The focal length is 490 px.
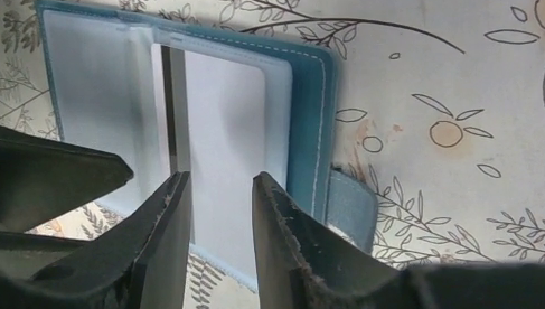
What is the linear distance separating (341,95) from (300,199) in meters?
0.04

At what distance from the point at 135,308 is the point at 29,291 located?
2.7cm

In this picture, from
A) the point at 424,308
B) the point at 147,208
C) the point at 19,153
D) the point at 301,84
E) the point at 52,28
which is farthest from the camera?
the point at 52,28

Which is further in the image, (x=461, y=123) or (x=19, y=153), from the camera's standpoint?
(x=19, y=153)

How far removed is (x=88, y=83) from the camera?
0.22 m

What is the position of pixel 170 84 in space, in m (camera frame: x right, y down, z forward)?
(-0.040, -0.027, 0.186)

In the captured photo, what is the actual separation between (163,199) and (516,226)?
0.10 m

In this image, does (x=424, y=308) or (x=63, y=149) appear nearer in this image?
(x=424, y=308)

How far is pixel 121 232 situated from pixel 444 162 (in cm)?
9.3

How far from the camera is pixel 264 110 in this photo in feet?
0.54

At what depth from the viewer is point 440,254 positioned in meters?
0.15

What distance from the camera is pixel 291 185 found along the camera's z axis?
0.17 metres

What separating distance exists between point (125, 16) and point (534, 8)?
5.72 inches

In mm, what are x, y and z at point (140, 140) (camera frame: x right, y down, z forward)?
(-59, -6, 210)

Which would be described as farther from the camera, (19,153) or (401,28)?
(19,153)

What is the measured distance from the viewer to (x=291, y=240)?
0.09 metres

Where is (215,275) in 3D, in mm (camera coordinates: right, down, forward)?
(-27, 56, 227)

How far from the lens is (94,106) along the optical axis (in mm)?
220

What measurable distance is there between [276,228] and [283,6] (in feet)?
0.27

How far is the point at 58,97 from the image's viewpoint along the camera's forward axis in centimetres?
23.4

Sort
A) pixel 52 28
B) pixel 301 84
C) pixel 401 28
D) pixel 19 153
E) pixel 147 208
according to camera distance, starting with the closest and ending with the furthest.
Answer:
1. pixel 147 208
2. pixel 401 28
3. pixel 301 84
4. pixel 19 153
5. pixel 52 28

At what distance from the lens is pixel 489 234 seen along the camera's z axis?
0.14 metres

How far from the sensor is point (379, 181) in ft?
0.52
